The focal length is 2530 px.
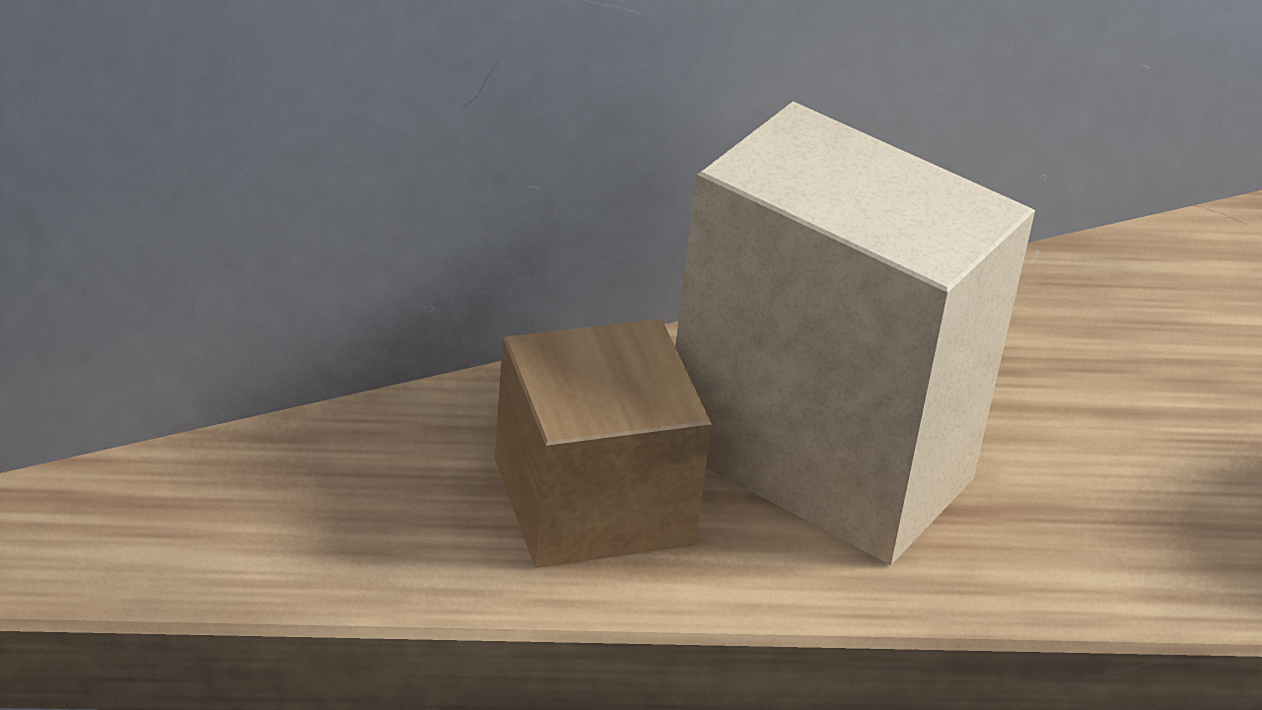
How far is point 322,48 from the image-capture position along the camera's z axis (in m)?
0.588

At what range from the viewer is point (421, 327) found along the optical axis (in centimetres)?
65.5

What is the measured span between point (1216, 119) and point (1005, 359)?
0.355 ft

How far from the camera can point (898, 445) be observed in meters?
0.603

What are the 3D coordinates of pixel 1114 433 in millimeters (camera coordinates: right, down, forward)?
(128, 21, 673)

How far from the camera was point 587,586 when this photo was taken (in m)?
0.611

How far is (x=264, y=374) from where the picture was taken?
641 millimetres

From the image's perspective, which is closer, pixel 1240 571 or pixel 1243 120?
pixel 1240 571

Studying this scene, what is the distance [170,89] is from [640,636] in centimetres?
16.8

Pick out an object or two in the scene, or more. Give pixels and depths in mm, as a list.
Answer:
- box (846, 324): 594 mm

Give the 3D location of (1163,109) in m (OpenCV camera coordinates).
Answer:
(0.153, -0.070, 0.727)

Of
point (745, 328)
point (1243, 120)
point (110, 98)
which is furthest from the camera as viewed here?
point (1243, 120)

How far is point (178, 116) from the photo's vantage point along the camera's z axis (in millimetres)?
582

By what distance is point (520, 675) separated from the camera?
0.605 m

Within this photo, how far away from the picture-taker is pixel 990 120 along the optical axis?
69.9 centimetres

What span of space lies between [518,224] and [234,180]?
0.265 ft

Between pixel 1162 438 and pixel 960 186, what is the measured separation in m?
0.113

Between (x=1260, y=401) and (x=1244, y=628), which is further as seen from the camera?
(x=1260, y=401)
